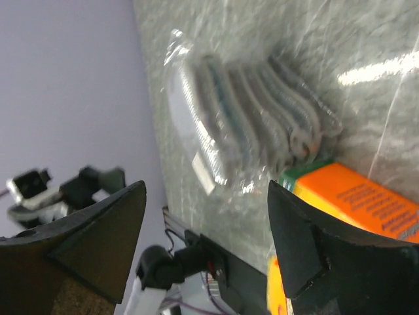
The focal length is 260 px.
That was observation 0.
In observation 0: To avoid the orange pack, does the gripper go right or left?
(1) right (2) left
2
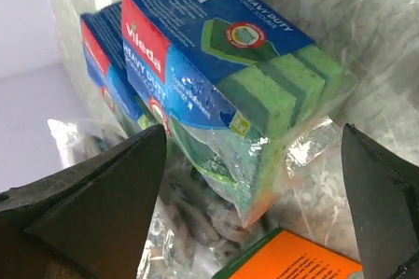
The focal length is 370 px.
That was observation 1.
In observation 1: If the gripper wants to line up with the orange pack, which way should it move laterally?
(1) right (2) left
1
